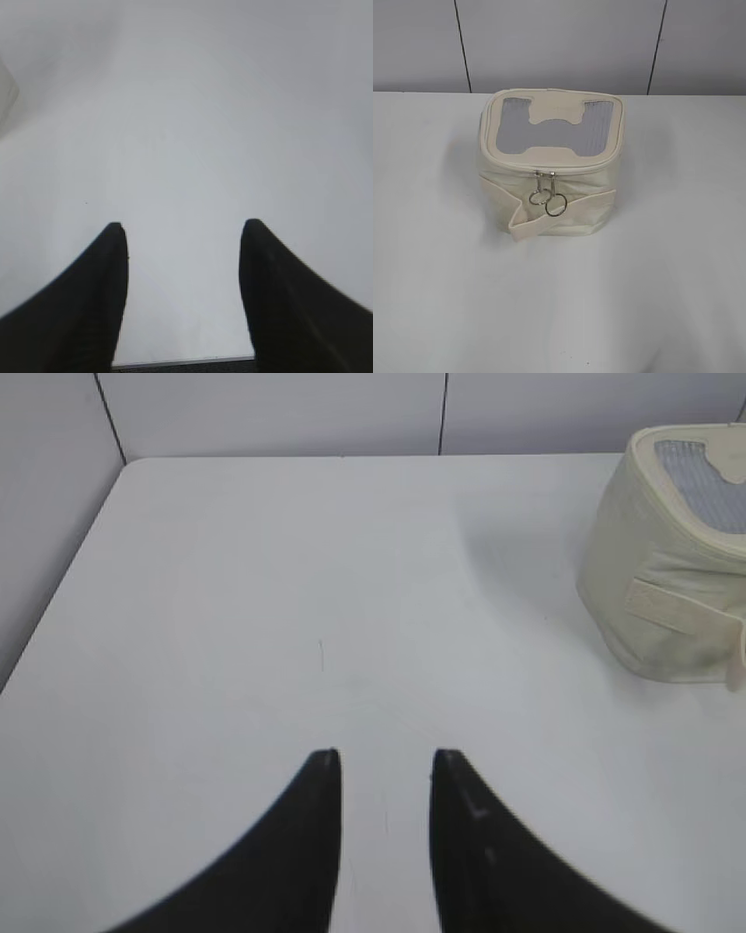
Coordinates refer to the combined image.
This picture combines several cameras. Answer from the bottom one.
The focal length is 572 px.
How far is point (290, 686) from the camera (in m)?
0.482
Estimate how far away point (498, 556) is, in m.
0.607
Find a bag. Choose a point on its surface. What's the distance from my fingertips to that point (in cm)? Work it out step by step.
Where the fingertips would meet: pixel (383, 785), depth: about 12.0 cm
Bag: pixel (653, 578), depth: about 42.6 cm
Forward = object depth - fingertip depth = 42.6 - 12.0 = 30.6 cm
Right of the fingertips: about 20.4 cm
Down from the fingertips: about -7.3 cm
Straight-line distance = sqrt(forward^2 + right^2 + down^2) = sqrt(30.6^2 + 20.4^2 + (-7.3)^2) = 37.5 cm
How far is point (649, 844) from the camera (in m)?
0.384
